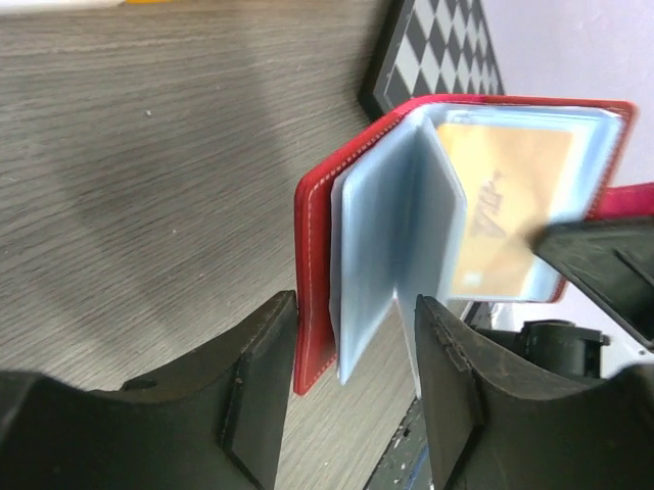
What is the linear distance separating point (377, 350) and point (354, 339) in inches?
8.65

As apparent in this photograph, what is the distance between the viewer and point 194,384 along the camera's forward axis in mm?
73

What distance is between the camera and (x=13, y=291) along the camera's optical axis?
15.7 cm

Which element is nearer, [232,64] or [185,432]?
[185,432]

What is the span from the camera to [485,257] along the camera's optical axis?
0.194 meters

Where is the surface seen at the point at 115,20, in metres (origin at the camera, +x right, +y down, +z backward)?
(-0.086, -0.092, -0.186)

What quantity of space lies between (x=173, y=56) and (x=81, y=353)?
5.31 inches

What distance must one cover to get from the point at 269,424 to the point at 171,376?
0.037 meters

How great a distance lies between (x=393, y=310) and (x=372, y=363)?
0.181 ft

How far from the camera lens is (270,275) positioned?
0.261 meters

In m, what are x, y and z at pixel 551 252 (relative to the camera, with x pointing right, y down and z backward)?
(0.098, 0.003, -0.185)

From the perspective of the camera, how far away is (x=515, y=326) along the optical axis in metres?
0.685

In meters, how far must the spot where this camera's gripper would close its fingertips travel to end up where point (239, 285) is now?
0.107

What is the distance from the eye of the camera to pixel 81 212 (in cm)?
17.5

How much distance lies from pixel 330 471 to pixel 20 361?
21.7 centimetres

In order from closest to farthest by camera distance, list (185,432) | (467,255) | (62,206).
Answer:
1. (185,432)
2. (62,206)
3. (467,255)

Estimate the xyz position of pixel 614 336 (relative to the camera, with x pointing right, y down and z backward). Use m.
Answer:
(0.312, 0.099, -0.451)

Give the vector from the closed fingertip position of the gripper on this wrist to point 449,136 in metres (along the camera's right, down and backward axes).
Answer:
(0.037, -0.059, -0.011)

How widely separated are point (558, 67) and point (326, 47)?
46.8 cm

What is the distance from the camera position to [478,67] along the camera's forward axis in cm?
53.6

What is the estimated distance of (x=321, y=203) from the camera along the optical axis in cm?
13.0

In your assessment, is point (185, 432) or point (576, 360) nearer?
point (185, 432)

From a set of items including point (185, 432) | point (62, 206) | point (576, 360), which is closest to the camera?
point (185, 432)

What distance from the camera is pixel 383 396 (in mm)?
373

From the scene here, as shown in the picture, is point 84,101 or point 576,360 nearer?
point 84,101

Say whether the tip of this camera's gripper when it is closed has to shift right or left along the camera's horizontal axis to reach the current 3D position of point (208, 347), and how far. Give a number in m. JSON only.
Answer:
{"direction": "left", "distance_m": 0.034}

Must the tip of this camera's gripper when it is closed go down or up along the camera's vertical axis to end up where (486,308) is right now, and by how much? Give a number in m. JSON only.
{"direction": "down", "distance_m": 0.071}
